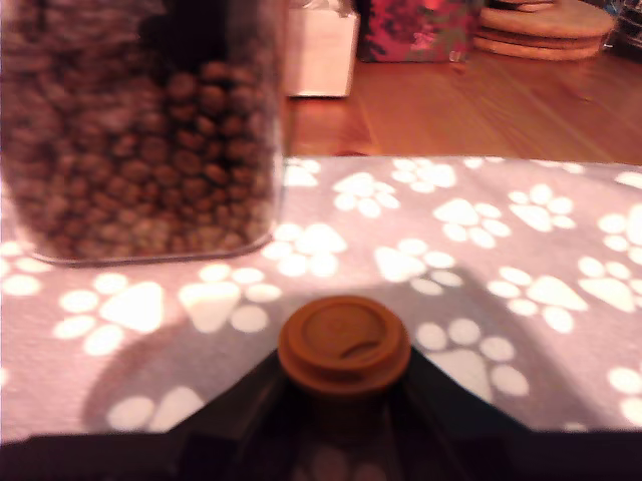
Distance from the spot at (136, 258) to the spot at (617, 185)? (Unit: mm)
It's about 217 mm.
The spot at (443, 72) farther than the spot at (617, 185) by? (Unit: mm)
Estimated 144 mm.
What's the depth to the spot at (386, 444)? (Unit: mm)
119 mm from the camera.
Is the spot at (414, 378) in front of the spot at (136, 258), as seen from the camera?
Yes.
